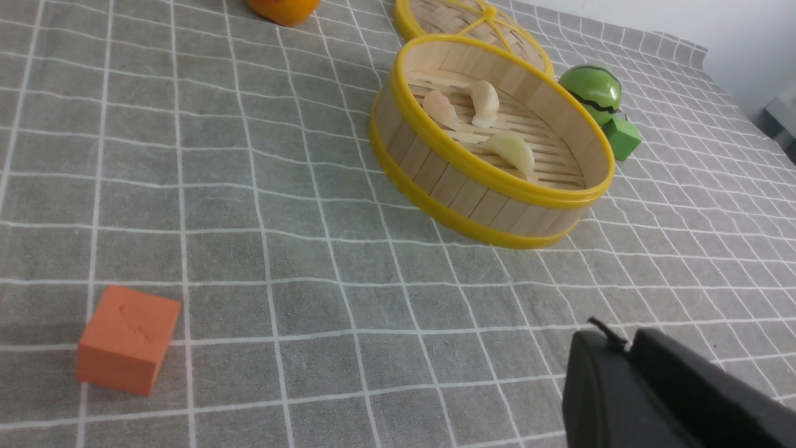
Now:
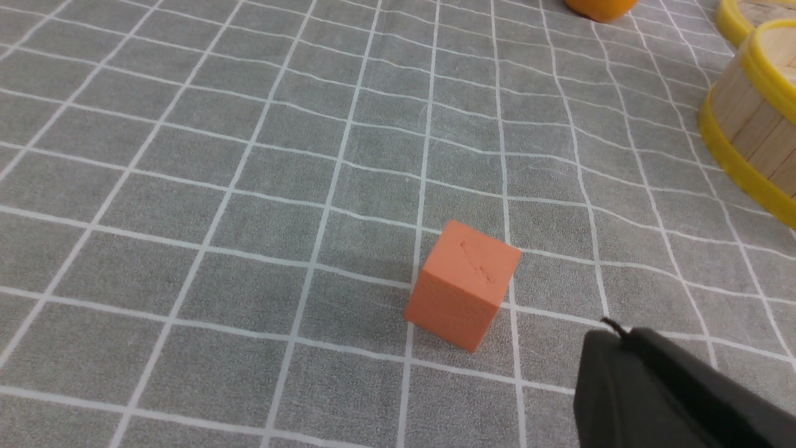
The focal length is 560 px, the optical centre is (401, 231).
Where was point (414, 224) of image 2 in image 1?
[86, 279]
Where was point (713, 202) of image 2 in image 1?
[371, 205]
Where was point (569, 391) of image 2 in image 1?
[237, 406]
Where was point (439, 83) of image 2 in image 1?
[112, 112]
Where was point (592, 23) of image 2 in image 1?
[277, 28]
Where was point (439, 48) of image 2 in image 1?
[112, 70]
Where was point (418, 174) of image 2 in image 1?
[89, 223]
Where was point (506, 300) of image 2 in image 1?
[182, 337]
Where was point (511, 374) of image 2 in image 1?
[185, 406]
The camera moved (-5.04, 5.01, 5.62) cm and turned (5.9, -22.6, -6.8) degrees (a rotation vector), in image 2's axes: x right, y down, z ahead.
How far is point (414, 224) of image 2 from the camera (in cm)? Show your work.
In image 1: (86, 279)
Lens distortion: small
With the camera's turn undone = (86, 279) rotated by (-5.9, 22.6, 6.8) degrees = (326, 307)
Parallax in x = 326 - 414 = -88 px
Pixels from centre = 326 - 401 = -75 px
Depth = (focal length × move right - pixels from centre × move ahead) / parallax = (560 × (-5.04) - (-75) × 5.62) / (-88) = (-2822.4 - (-421.5)) / (-88) = -2400.9 / (-88) = 27.3 cm
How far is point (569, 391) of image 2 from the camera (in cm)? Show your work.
In image 1: (237, 406)
Lens distortion: small
With the camera's turn undone = (237, 406) rotated by (-5.9, 22.6, 6.8) degrees = (438, 455)
Parallax in x = 438 - 569 = -131 px
Pixels from centre = 438 - 401 = 37 px
Depth = (focal length × move right - pixels from centre × move ahead) / parallax = (560 × (-5.04) - 37 × 5.62) / (-131) = (-2822.4 - 207.94) / (-131) = -3030.34 / (-131) = 23.1 cm
